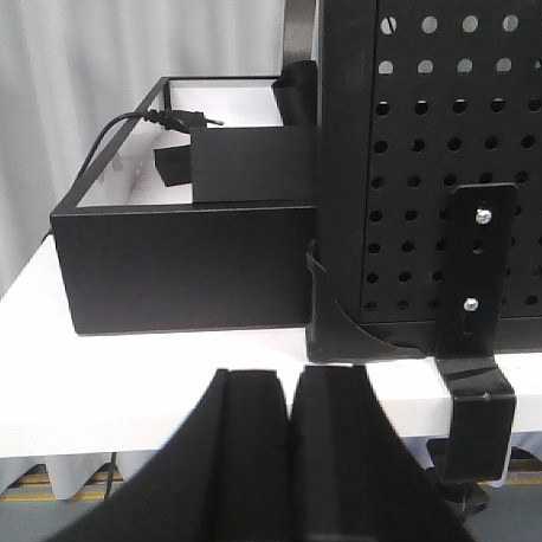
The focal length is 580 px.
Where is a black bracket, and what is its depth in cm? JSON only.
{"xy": [472, 456], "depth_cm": 28.3}
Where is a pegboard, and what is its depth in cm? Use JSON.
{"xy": [541, 97], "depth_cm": 24.0}
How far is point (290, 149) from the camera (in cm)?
30.1
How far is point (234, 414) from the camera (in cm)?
9.4
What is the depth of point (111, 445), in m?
0.276
